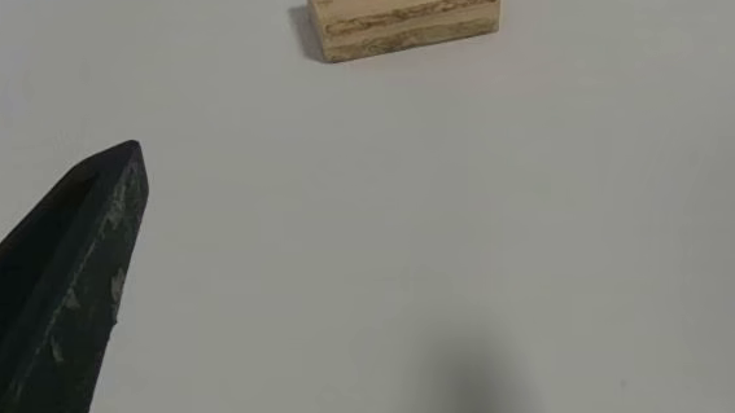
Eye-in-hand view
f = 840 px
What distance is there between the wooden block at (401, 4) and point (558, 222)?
108 millimeters

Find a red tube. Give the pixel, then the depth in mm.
No red tube in this image

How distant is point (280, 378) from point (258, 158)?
89 millimeters

